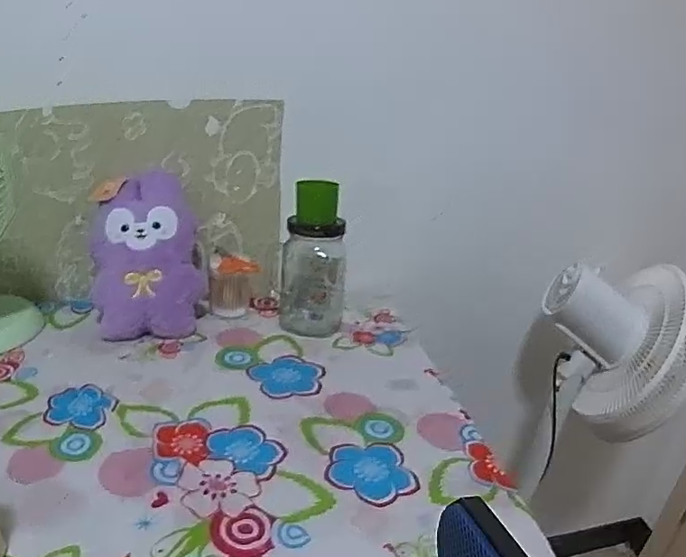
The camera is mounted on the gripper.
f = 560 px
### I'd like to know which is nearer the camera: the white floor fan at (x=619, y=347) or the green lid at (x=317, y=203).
The green lid.

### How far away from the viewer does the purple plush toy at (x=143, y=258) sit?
0.632 meters.

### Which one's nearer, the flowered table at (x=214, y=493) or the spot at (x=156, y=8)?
The flowered table at (x=214, y=493).

